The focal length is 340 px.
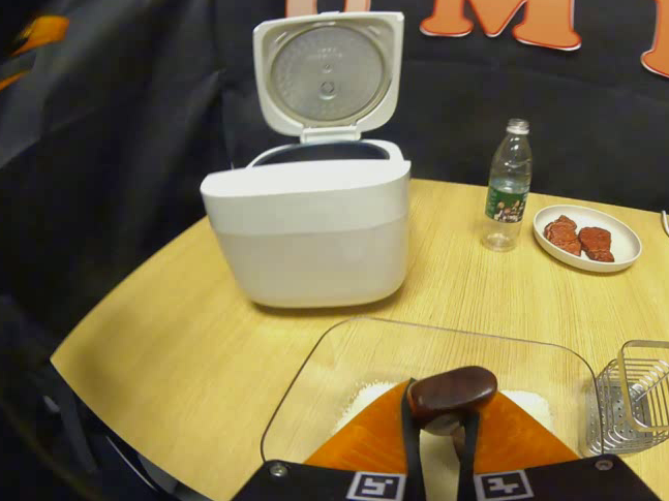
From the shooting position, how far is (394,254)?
0.34 metres

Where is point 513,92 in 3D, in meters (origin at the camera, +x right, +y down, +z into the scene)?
(0.358, -0.392, 0.555)

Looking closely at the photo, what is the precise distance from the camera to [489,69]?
21.62 inches

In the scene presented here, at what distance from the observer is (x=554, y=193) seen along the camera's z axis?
0.65 metres

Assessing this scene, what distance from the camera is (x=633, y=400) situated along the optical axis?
0.615ft

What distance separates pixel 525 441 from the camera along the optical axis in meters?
0.07

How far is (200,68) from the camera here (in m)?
0.84

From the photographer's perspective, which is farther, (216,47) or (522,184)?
(216,47)

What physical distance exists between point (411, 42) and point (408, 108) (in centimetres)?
18.5

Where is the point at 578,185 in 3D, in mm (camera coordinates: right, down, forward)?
(559, -176, 602)

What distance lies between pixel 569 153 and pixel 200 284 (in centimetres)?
78.9

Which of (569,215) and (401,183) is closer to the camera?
(401,183)

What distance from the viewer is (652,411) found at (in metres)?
0.17

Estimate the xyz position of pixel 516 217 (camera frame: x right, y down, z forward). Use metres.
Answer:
(0.257, -0.054, 0.417)

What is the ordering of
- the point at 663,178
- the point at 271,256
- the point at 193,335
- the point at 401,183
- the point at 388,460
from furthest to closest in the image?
the point at 663,178 → the point at 193,335 → the point at 271,256 → the point at 401,183 → the point at 388,460

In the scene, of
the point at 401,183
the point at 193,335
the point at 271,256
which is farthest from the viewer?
the point at 193,335

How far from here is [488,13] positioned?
46.5 cm

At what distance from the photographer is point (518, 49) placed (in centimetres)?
48.7

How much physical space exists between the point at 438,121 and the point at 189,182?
775 millimetres

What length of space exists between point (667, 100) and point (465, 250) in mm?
623

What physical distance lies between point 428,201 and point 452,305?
321 mm

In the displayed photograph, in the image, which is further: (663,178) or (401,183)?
(663,178)

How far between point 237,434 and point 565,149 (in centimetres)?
81.8
